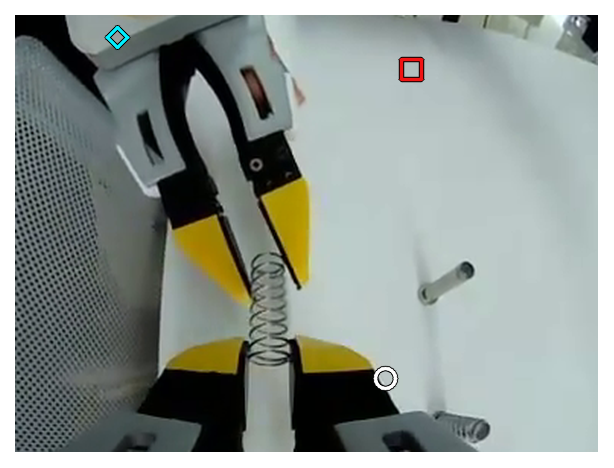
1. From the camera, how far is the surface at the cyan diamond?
About 3.5 inches from the camera.
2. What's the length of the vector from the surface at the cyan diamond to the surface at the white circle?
Close to 9.5 inches.
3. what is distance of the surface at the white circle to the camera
It's about 8.0 inches away.
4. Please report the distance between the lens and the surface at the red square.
The camera is 13.6 inches from the surface at the red square.
